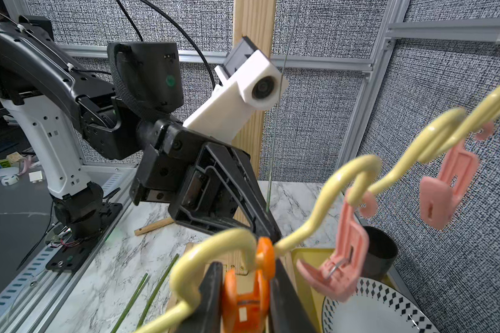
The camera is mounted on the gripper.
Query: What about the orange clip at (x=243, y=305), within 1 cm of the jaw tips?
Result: No.
